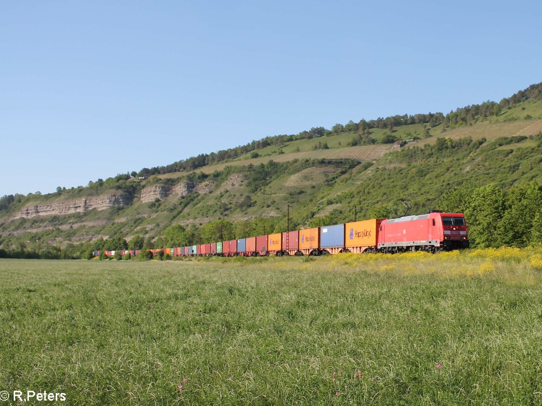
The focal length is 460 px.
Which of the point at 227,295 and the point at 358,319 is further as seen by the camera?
the point at 227,295

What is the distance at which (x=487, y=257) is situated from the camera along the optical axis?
90.9 feet

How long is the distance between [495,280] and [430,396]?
12827mm

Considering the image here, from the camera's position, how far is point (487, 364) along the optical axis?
824 cm

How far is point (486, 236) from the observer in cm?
6370

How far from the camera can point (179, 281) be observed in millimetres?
25465

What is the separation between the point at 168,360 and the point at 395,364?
4337mm

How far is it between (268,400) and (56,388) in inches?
150

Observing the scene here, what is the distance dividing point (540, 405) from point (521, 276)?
534 inches

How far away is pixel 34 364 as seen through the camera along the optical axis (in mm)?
9340

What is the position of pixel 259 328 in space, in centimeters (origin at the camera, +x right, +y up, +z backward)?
(-28, -318, -1176)

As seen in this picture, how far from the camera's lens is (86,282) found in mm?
27274

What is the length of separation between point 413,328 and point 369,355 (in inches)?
96.8

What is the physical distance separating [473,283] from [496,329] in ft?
23.2

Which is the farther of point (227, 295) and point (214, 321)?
point (227, 295)

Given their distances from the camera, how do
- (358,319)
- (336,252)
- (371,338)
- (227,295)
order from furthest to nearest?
(336,252)
(227,295)
(358,319)
(371,338)

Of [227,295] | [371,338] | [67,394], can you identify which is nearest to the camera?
[67,394]

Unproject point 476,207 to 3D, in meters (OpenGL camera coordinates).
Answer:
(29.98, -0.69, -67.70)

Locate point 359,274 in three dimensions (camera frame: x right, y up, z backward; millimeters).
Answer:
(4529, -3687, -23751)

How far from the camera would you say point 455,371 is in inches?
312

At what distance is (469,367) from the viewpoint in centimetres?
809

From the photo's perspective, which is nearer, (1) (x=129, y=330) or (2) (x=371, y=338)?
(2) (x=371, y=338)

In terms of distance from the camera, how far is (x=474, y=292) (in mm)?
15135
